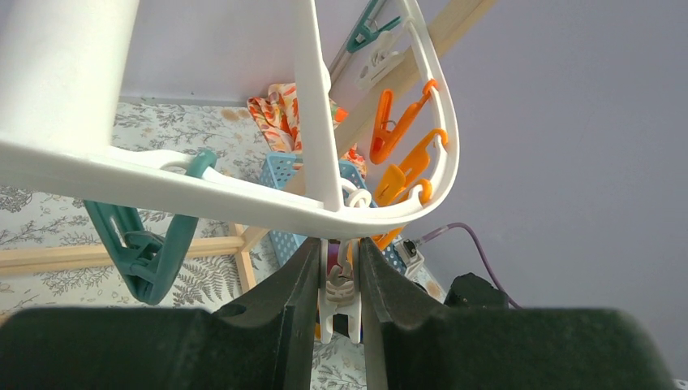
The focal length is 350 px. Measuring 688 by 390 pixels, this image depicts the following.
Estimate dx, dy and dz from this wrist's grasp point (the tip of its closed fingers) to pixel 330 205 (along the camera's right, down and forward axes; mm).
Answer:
(-3, -16, -27)

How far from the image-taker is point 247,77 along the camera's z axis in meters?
0.801

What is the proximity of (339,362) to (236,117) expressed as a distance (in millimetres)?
554

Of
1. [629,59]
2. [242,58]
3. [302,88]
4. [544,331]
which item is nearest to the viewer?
[544,331]

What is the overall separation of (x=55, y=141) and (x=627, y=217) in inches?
30.56

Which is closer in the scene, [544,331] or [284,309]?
[544,331]

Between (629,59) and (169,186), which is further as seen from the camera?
(629,59)

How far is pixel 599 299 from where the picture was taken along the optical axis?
0.660 meters

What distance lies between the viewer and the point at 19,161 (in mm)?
71

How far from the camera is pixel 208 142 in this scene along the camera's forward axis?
68.6 cm

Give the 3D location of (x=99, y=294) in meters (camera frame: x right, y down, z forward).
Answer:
(-0.299, 0.116, 0.418)

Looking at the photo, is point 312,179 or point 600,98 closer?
point 312,179

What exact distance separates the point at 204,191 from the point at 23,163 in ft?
0.119

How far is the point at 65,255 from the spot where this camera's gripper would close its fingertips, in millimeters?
438

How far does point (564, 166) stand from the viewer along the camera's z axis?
2.161 ft

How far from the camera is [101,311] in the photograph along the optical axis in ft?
0.110

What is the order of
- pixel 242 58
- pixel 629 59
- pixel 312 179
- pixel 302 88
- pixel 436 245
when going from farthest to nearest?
pixel 436 245 → pixel 242 58 → pixel 629 59 → pixel 302 88 → pixel 312 179

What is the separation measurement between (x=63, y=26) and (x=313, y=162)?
8.0 cm

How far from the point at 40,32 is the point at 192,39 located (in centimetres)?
66.5

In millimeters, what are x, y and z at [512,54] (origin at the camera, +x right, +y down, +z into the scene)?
(328, -285, 682)

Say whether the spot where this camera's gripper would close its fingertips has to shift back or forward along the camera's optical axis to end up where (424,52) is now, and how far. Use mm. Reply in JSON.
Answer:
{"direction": "forward", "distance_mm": 121}

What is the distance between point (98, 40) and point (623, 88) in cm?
74.1

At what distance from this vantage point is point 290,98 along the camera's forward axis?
80.8 cm

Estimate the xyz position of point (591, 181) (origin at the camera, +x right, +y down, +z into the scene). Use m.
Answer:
(0.451, -0.032, 0.635)

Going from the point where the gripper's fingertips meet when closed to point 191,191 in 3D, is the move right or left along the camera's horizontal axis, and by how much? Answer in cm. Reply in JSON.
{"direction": "left", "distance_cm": 3.8}

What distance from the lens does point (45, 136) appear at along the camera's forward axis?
2.77 inches

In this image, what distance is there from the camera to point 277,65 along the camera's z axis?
822 millimetres
